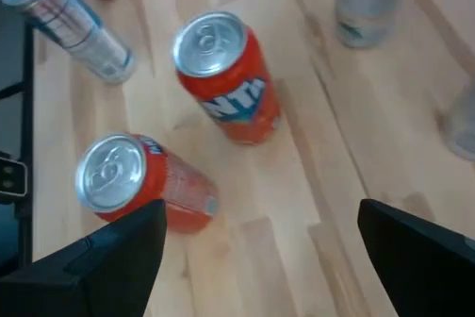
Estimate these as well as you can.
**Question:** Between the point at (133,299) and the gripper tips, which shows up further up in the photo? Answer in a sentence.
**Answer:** The gripper tips are further up in the photo.

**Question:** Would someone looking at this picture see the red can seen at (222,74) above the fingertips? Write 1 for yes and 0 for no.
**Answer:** 1.

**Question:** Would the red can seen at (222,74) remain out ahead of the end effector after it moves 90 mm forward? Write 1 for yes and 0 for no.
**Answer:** 1

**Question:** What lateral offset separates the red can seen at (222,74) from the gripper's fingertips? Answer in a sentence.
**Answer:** The left/right gap between the gripper fingers and the red can seen at (222,74) measures 23 mm to the left.

